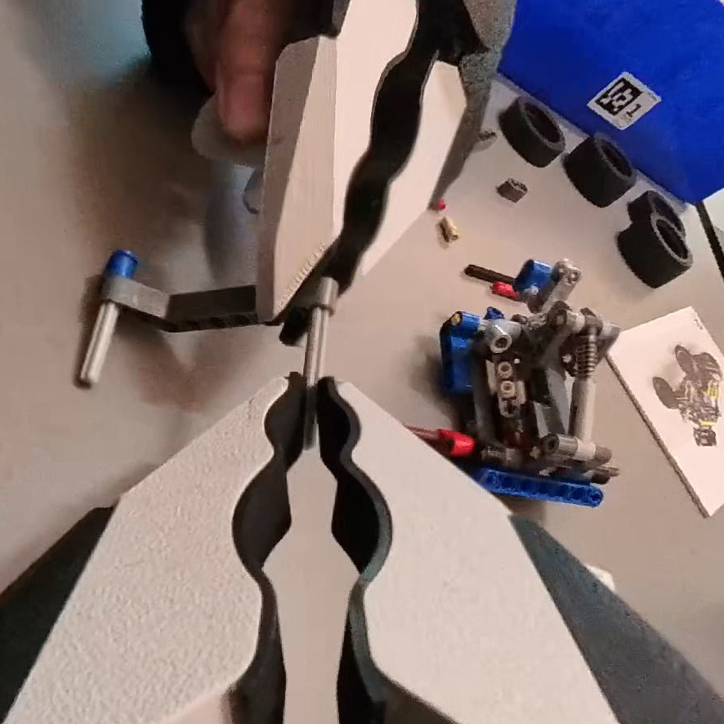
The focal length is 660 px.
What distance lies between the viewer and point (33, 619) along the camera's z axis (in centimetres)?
7.1

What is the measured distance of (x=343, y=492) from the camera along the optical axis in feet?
0.34

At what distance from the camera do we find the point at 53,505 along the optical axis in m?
0.15

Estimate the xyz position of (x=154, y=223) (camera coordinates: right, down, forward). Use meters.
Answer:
(-0.068, -0.043, 0.216)

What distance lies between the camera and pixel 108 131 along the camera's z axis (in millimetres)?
224

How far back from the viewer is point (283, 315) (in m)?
0.17

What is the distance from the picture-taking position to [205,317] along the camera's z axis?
0.18m

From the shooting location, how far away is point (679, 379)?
395mm

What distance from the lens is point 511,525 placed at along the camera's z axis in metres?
0.09

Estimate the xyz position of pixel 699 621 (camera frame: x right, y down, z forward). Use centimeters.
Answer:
(14.7, 11.6, 28.9)

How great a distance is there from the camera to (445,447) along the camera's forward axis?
0.777ft
